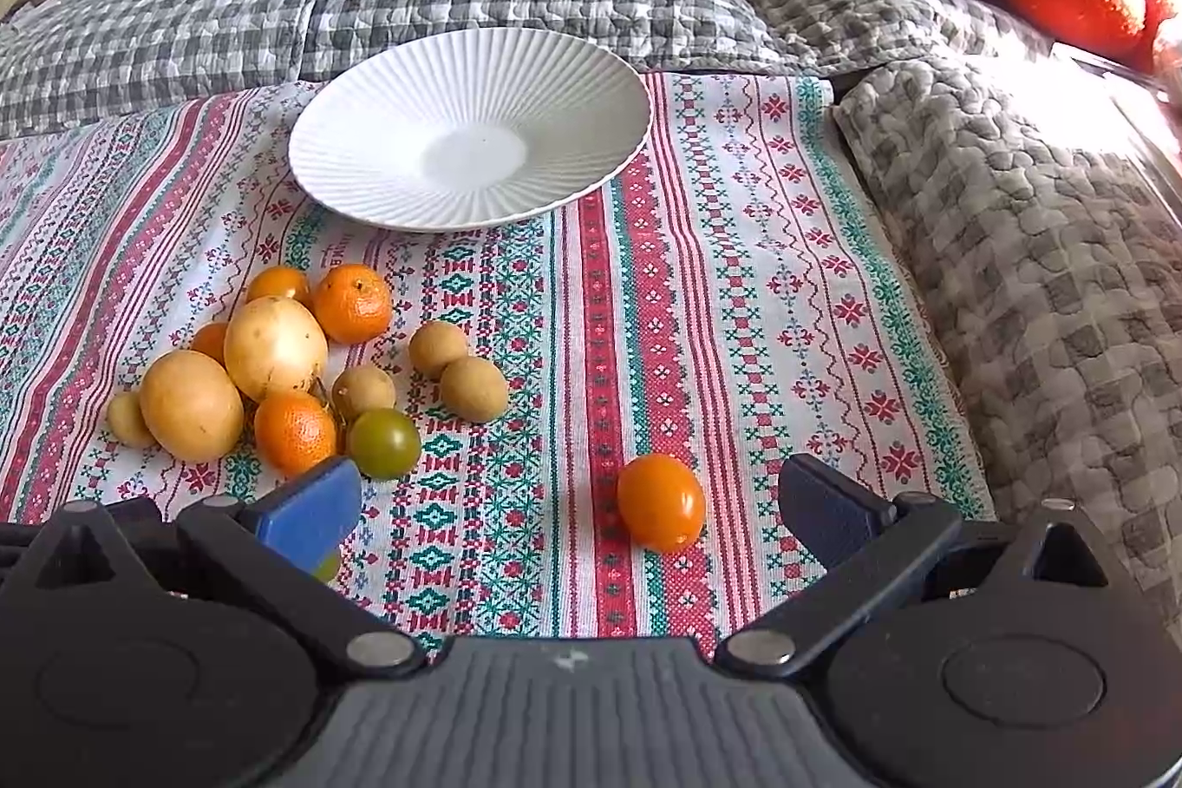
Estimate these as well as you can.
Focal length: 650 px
The small brown kiwi-like fruit seen at (x=470, y=384) and the patterned cloth seen at (x=721, y=310) sit about 0.12 m from each other.
Side to side, the width of the small brown kiwi-like fruit seen at (x=470, y=384) is about 0.03 m.
From the image, the width of the orange tomato seen at (x=658, y=489) is estimated at 0.03 m.
